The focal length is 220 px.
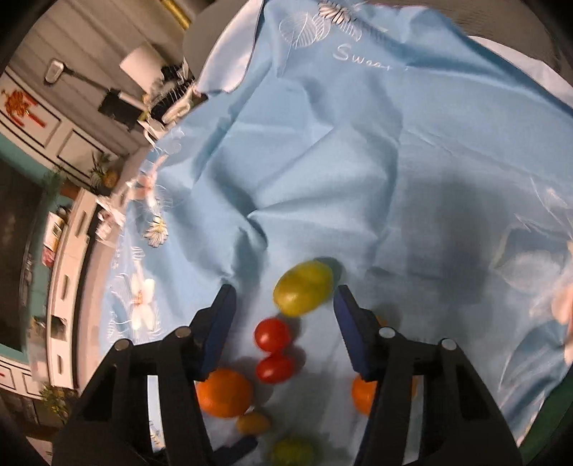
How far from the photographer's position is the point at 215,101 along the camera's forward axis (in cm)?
35.7

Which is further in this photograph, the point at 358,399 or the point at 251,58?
the point at 251,58

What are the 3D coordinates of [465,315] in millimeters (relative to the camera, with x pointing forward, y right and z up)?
(108, 123, -57)

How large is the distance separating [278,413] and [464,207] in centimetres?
21.5

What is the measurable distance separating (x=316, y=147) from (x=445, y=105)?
16.9cm

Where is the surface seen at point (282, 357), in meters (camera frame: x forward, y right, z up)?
(0.141, -0.004, -0.089)

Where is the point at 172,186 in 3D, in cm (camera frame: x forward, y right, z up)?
(26.9, -16.0, 6.7)

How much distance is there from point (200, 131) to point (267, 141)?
14.1 centimetres

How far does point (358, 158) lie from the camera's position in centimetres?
15.7

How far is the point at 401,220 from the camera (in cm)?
12.6

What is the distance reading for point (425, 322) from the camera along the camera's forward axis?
0.12 m

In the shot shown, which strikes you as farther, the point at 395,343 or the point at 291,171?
the point at 291,171

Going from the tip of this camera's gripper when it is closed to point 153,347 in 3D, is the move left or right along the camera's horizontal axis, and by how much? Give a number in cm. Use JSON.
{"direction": "left", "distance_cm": 5.6}

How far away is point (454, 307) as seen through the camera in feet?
0.37

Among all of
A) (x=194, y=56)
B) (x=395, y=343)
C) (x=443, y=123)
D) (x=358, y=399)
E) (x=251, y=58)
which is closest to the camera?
(x=395, y=343)

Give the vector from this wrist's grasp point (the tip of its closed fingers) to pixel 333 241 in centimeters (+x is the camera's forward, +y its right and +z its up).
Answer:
(2.2, 3.1, 3.2)

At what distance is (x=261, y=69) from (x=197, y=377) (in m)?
0.39

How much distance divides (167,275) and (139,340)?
4.27 inches

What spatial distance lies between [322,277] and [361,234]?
0.125 feet

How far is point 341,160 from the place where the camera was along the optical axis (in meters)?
0.16

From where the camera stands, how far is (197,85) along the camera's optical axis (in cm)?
37.1

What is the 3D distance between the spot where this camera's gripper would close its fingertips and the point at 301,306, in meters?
0.02

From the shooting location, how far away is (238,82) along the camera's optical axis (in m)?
0.35

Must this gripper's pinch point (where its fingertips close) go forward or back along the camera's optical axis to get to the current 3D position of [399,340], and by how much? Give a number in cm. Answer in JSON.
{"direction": "back", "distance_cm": 5.9}

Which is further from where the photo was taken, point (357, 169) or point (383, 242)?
point (357, 169)

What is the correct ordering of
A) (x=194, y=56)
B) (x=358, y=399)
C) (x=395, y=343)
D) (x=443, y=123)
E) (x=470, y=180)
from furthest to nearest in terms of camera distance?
(x=194, y=56)
(x=443, y=123)
(x=470, y=180)
(x=358, y=399)
(x=395, y=343)

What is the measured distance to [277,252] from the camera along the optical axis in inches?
7.06
